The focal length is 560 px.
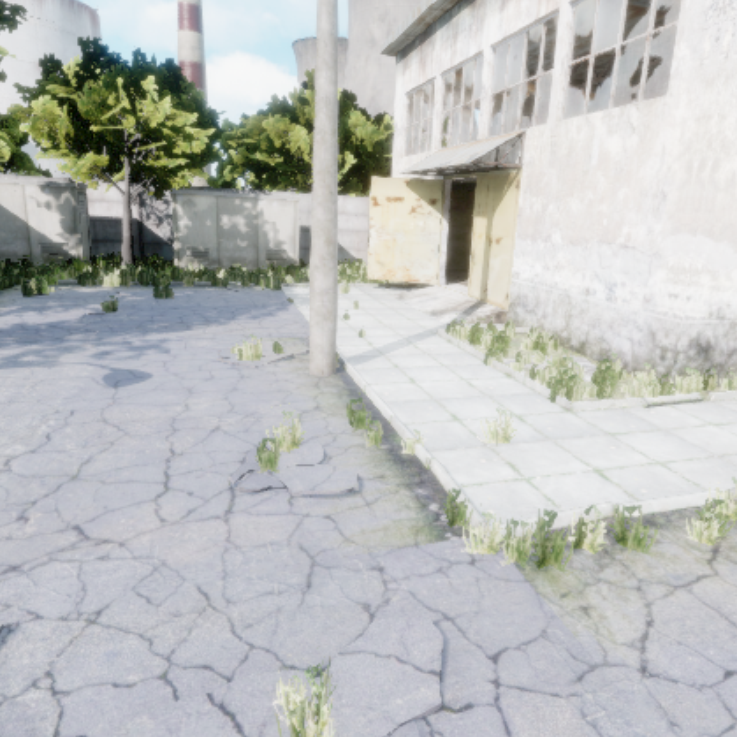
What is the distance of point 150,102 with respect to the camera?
863 inches

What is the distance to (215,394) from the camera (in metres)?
9.34

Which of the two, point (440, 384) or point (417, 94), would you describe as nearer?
point (440, 384)

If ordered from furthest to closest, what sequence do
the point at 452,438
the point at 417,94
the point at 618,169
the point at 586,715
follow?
the point at 417,94
the point at 618,169
the point at 452,438
the point at 586,715

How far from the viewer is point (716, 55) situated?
8994mm

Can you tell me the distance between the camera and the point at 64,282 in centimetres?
2032

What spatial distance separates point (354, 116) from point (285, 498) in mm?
30867

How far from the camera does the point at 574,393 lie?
9.29 meters

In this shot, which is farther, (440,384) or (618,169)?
(618,169)

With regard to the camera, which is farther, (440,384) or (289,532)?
(440,384)

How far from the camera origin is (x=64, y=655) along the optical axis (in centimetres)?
399

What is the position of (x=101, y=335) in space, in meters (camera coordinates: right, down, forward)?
(-5.93, -0.77, 13.14)

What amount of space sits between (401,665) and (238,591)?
4.99ft

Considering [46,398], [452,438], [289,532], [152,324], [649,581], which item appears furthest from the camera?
[152,324]

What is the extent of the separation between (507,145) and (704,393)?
9.21m

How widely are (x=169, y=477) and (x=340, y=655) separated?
338 centimetres

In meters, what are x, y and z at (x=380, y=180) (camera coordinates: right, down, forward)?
(0.54, -7.12, 21.18)

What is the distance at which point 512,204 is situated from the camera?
1568cm

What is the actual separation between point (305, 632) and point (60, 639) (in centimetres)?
168

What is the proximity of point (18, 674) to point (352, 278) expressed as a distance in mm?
20218

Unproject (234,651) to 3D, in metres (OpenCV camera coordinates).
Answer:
(-0.91, 1.96, 4.01)

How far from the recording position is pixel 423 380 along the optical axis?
34.3 feet

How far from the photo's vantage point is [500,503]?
238 inches
